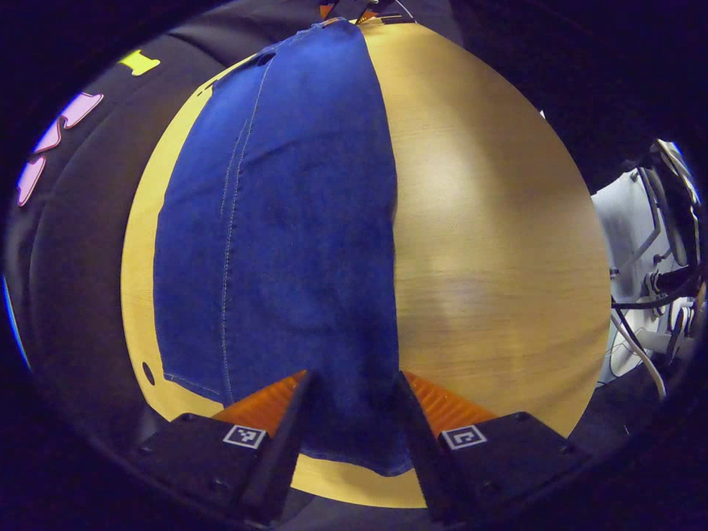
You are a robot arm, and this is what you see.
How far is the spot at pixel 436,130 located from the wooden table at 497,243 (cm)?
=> 11.6 cm.
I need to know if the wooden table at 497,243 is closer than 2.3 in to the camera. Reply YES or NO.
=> NO.
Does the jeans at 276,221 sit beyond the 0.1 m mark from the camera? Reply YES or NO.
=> YES.
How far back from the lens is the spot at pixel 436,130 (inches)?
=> 6.2 in.
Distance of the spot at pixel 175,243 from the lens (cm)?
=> 21.8 cm.
